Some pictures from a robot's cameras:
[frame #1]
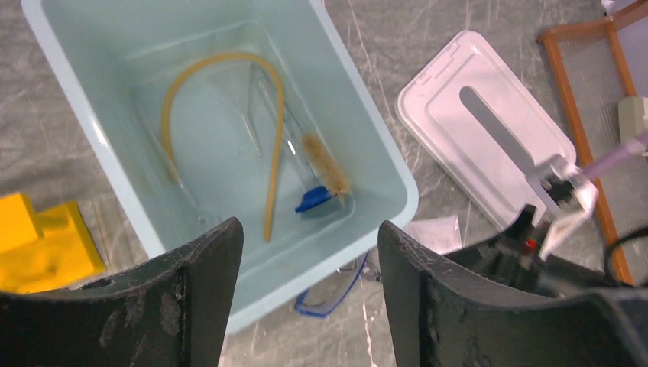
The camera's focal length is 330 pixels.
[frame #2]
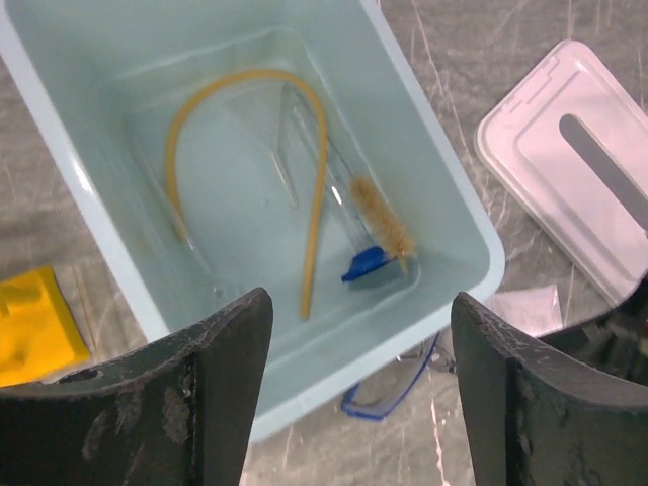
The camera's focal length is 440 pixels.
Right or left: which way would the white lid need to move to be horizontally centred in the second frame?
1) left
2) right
1
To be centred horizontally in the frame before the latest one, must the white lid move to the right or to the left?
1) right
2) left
2
